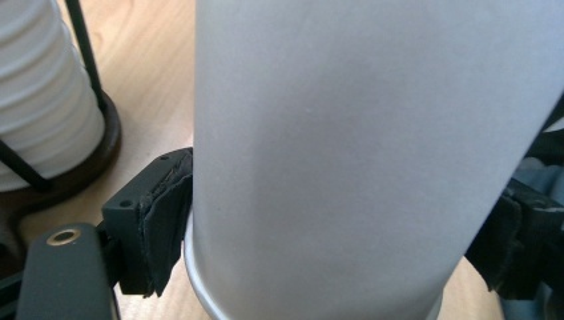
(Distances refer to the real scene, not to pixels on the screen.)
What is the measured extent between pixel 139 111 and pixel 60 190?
7.9 cm

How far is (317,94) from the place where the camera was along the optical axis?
0.043 m

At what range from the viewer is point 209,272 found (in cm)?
7.5

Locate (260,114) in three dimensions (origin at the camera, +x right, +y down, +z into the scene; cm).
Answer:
(-0.4, -0.8, 4.8)

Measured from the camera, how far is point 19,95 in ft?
0.400

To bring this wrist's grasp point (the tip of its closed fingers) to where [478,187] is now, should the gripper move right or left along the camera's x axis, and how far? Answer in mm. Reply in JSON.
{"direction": "right", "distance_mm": 25}

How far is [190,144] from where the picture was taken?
21.2 centimetres

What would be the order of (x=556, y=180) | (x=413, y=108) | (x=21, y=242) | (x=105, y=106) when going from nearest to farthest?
(x=413, y=108), (x=21, y=242), (x=105, y=106), (x=556, y=180)

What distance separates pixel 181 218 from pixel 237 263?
0.026 metres

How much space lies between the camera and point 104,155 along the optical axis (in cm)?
18.0

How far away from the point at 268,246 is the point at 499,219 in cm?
5.6

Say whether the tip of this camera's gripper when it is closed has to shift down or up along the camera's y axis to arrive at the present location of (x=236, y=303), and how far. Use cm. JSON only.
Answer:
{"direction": "down", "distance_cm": 3.4}

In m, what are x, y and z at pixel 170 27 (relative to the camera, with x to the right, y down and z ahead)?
(-0.109, -0.131, 0.282)

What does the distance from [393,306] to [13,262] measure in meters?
0.169

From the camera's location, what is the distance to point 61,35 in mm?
136

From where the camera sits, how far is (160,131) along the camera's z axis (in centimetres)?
21.2

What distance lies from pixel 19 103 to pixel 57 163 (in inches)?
1.76

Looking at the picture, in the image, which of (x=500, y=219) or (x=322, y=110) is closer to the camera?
(x=322, y=110)

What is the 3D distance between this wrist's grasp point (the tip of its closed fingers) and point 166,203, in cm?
5.5

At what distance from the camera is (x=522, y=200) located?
64 millimetres

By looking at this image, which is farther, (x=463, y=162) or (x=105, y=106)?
(x=105, y=106)

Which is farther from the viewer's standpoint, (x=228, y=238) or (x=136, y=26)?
(x=136, y=26)

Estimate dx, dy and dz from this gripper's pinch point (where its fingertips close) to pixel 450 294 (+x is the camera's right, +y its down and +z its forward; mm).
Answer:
(102, 87, 79)

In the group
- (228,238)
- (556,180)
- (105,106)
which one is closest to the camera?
(228,238)

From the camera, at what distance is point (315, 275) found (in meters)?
0.060

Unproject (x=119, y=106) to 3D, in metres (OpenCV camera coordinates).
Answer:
(-0.123, -0.041, 0.217)
